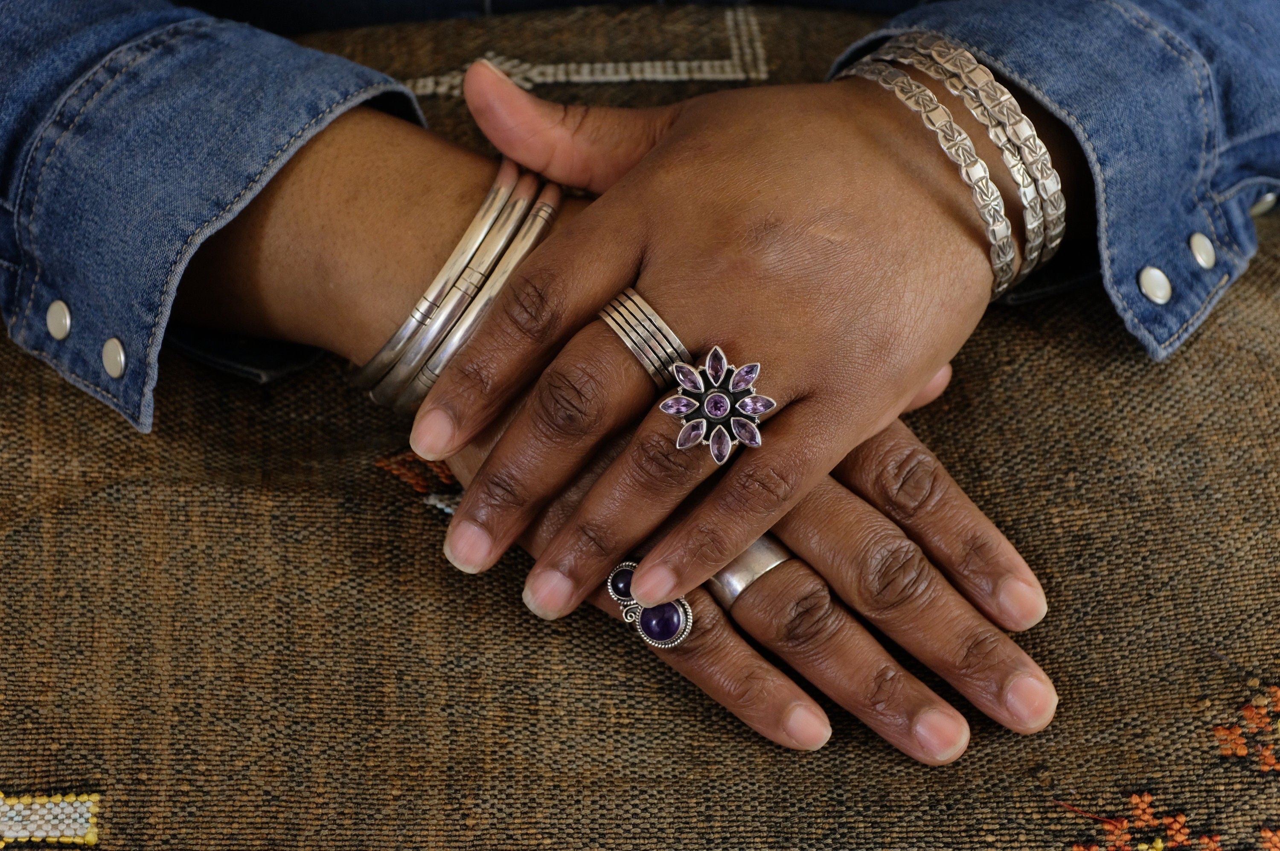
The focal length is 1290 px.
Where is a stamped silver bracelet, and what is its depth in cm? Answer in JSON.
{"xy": [993, 131], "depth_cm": 32.5}
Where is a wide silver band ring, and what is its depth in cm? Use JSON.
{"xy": [645, 335], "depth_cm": 30.1}
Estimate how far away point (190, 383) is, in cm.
35.8
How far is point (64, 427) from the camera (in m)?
0.341
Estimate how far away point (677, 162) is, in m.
0.317
